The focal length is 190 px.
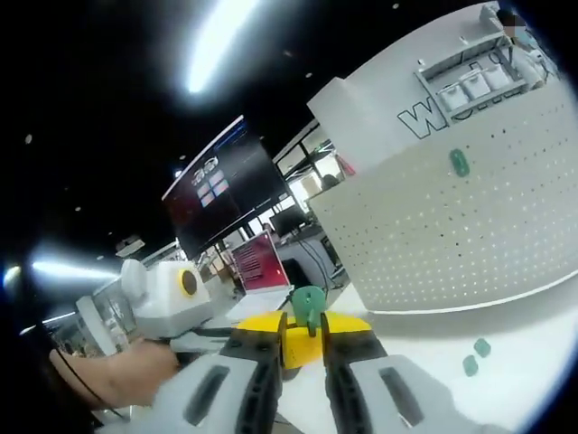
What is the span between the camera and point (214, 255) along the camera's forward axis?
4336 millimetres

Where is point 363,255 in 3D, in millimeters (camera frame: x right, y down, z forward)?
(148, 78, 430)

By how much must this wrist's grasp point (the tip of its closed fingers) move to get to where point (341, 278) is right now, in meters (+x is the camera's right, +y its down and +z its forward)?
(0.554, 0.725, 2.387)

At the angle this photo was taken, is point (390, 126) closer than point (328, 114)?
Yes

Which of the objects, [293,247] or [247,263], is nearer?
[247,263]

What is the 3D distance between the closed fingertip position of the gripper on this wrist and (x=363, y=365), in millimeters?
69

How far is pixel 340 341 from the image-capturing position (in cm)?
8.4

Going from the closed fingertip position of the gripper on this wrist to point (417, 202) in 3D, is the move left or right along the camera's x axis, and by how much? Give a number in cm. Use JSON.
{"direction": "right", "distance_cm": 19.6}

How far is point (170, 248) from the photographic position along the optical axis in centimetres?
500.0

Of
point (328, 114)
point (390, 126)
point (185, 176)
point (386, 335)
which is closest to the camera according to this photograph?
point (386, 335)

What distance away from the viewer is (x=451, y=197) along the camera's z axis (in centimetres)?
24.4

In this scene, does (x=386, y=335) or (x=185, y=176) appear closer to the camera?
(x=386, y=335)

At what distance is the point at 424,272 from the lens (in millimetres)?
331

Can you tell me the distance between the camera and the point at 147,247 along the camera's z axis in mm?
4608

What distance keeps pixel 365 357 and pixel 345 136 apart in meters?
2.977

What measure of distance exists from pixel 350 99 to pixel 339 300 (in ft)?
9.090

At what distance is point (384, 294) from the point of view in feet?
1.420

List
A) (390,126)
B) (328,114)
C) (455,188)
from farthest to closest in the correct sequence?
1. (328,114)
2. (390,126)
3. (455,188)

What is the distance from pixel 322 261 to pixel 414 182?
237.8cm

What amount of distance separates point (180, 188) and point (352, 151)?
2517 millimetres

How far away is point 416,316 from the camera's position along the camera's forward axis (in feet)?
1.223

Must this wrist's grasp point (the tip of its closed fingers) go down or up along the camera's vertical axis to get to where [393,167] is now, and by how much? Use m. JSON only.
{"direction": "up", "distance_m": 0.151}

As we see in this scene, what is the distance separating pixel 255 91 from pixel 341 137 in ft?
4.752

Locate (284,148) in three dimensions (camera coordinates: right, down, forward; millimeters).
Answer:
(-404, -1775, 4373)

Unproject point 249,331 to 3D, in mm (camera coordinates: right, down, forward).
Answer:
(-24, 51, 76)

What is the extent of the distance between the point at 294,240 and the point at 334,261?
636 mm

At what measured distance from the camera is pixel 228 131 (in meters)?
0.625
